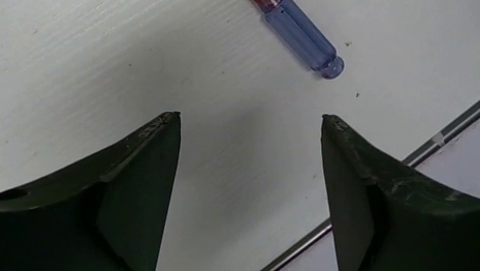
Measured at the fingertips, my distance to the blue-handled screwdriver at (x=282, y=13) is 3.2 inches.
